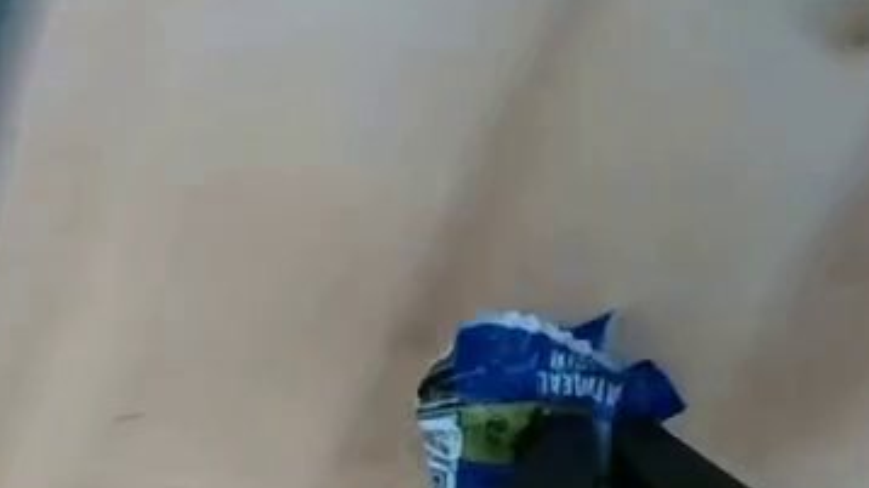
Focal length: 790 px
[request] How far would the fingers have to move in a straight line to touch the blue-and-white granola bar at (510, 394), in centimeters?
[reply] 1.4 centimeters
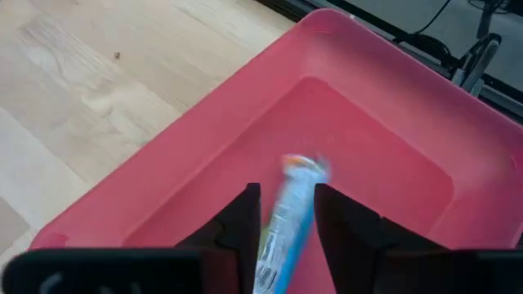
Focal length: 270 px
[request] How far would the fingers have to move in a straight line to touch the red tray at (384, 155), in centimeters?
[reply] 15.7 centimeters
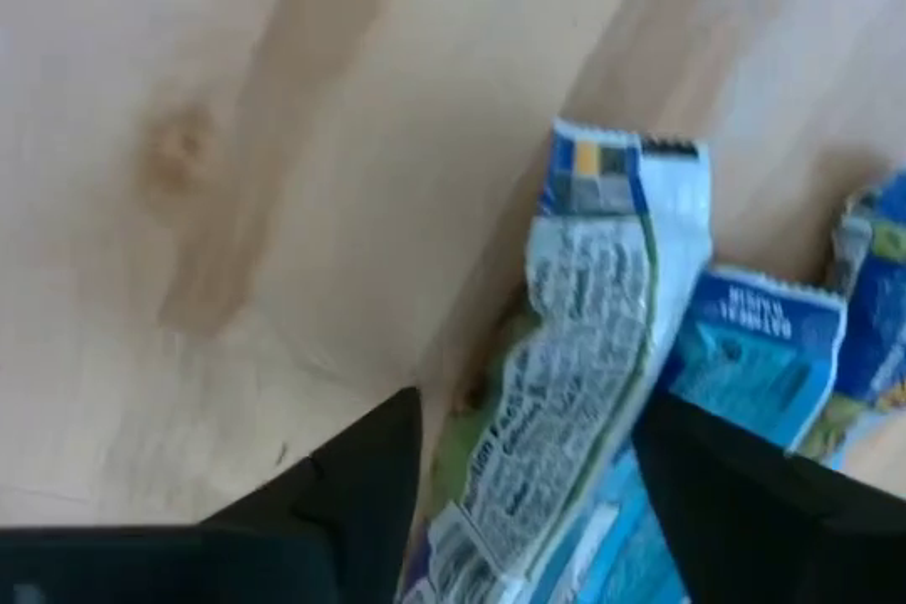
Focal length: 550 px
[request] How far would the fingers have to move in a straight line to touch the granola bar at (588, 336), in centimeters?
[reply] 2.7 centimeters
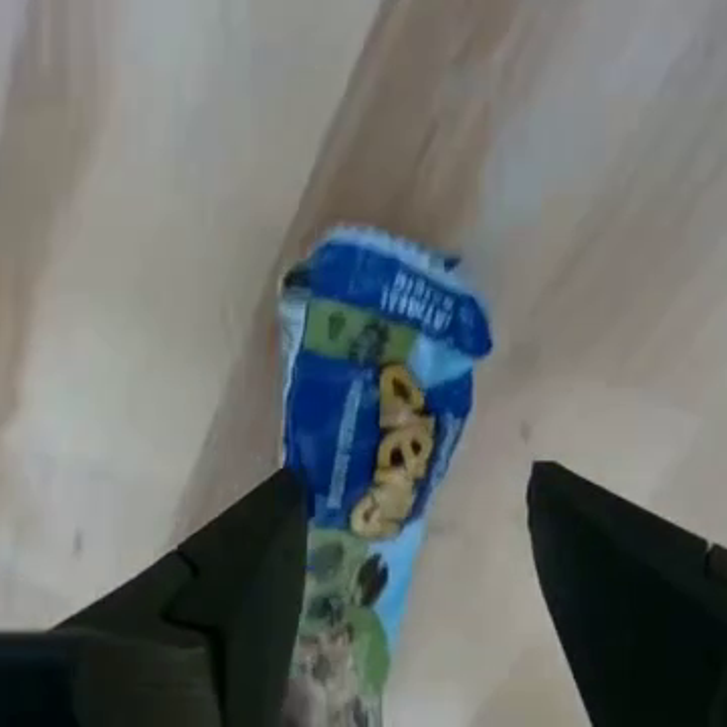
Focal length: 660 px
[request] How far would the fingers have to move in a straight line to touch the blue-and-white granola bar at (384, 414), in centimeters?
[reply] 1.4 centimeters
